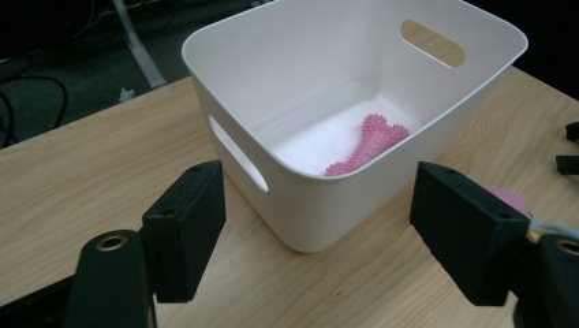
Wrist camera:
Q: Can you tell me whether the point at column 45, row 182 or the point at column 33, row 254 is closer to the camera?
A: point at column 33, row 254
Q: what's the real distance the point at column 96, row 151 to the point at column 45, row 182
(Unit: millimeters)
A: 58
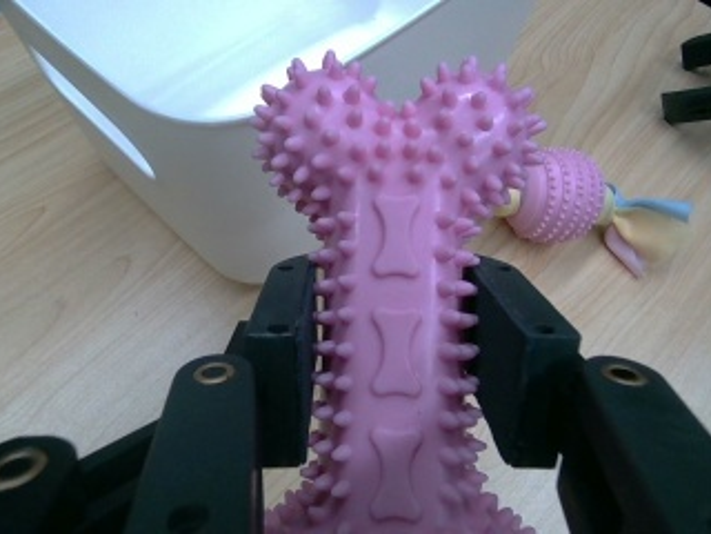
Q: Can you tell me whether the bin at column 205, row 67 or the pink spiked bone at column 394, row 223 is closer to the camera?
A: pink spiked bone
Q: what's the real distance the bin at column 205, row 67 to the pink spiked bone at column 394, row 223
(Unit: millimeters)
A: 304
